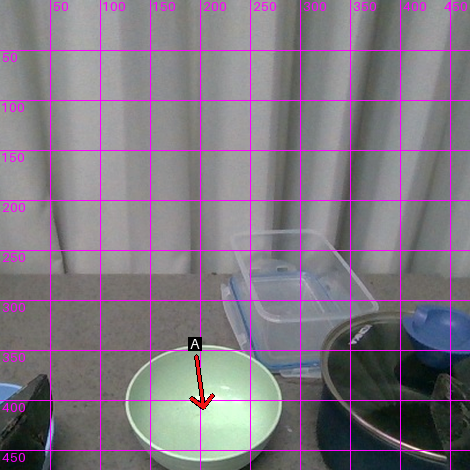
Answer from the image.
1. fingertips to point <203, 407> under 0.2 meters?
No
